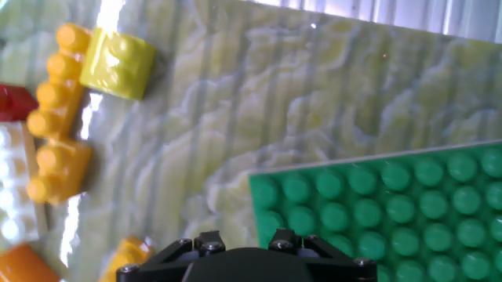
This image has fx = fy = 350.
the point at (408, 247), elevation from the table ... 7 cm.
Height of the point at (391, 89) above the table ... 0 cm.
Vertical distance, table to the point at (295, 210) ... 6 cm.
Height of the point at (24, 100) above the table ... 2 cm.
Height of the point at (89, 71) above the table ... 3 cm.
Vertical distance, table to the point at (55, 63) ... 4 cm.
